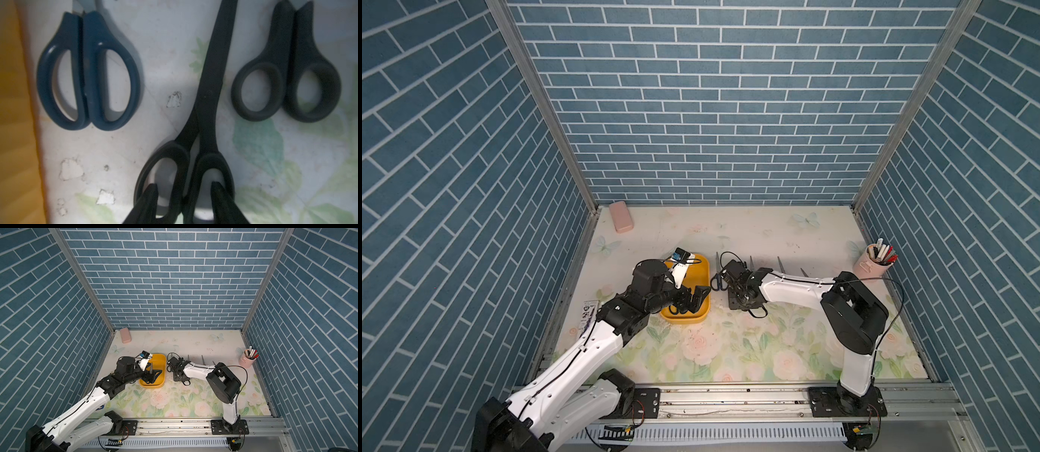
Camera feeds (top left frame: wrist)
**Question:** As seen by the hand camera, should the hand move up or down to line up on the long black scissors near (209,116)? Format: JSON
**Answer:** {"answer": "up"}

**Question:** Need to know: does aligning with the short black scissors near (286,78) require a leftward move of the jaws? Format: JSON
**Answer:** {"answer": false}

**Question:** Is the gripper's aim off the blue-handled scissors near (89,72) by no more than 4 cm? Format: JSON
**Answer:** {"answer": false}

